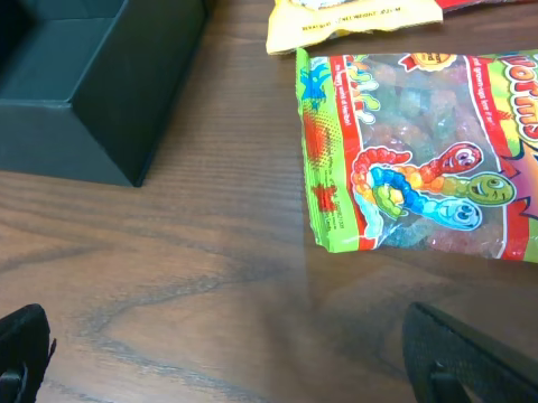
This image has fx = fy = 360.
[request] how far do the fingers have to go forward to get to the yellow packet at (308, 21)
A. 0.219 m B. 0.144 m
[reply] A
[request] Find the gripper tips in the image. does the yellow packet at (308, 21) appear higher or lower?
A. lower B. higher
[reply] B
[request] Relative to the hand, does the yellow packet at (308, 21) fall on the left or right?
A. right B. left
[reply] A
